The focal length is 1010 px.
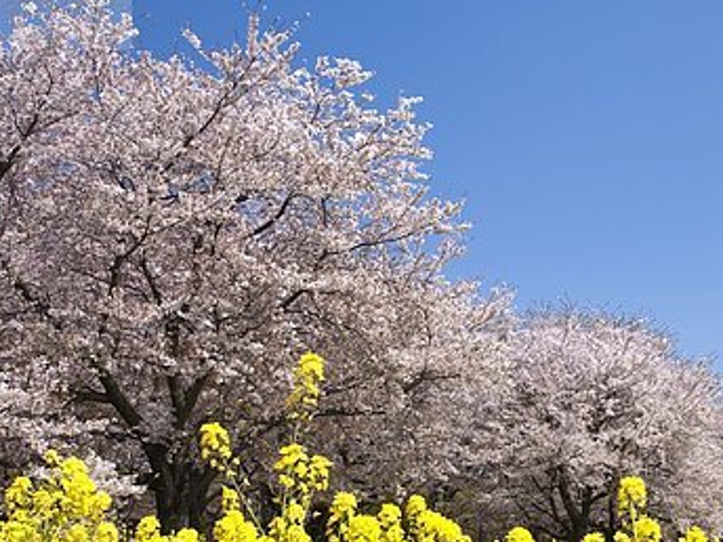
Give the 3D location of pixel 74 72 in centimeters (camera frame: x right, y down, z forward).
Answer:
(-466, -323, 1706)

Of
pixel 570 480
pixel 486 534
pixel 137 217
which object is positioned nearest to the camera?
pixel 137 217

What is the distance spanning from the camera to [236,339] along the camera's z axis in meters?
16.9

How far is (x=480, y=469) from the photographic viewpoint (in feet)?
84.6

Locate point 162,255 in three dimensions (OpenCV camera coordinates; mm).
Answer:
(-3354, -256, 17479)

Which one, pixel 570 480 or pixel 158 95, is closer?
pixel 158 95

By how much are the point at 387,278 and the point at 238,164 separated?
3.56 meters

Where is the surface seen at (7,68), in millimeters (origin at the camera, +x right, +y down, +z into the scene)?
(-5818, -3333, 17351)

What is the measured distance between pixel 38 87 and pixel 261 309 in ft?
16.4

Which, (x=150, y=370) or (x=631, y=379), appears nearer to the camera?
(x=150, y=370)

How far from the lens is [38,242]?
17.2 meters

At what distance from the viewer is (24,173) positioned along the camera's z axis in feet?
59.3

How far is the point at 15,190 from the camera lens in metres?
18.1

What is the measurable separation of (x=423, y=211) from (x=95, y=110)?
19.6 ft

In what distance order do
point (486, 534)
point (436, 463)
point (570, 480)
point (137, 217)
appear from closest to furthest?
point (137, 217)
point (436, 463)
point (570, 480)
point (486, 534)

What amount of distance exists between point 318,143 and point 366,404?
4.86 m

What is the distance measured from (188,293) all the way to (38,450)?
3.51 m

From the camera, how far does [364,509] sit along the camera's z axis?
74.2ft

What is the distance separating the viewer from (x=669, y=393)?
85.0 ft

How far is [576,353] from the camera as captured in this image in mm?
25448

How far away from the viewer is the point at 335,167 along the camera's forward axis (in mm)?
17995

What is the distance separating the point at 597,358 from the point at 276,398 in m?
10.8
